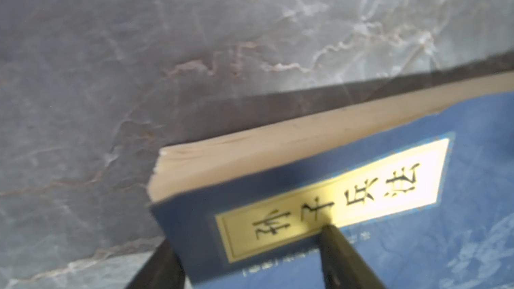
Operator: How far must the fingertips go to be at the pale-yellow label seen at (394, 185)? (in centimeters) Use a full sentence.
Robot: Measured at the fingertips, my distance to the pale-yellow label seen at (394, 185) is 5.9 centimeters.
